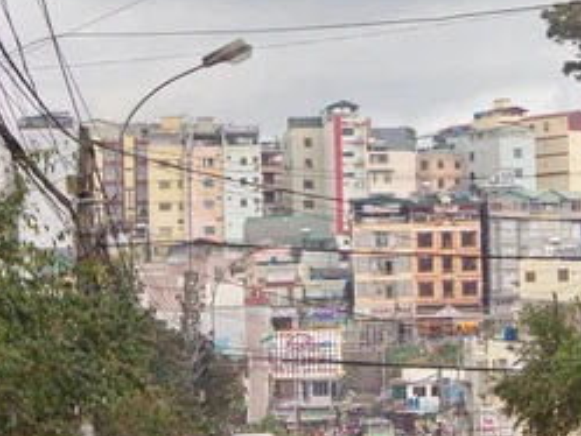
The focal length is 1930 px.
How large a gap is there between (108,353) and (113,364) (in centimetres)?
39

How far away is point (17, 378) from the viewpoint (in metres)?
28.0

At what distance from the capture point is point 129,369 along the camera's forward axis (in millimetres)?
32242

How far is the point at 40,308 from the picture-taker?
28355 millimetres

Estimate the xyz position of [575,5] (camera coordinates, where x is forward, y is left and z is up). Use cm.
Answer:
(7449, -1104, 824)

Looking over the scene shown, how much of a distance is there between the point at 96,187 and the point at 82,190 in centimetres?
73

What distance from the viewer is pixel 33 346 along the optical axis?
28.4 m

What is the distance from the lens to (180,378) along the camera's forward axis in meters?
67.9

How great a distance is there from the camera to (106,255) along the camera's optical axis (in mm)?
33957

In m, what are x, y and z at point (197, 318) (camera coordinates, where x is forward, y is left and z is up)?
(75.48, 3.61, -3.89)

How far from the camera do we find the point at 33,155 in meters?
26.7

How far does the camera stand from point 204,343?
257 ft

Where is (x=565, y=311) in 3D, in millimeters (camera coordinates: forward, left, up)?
(69885, -9996, -3395)

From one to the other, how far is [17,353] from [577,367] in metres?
33.0

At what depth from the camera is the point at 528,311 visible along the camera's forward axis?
68848 millimetres
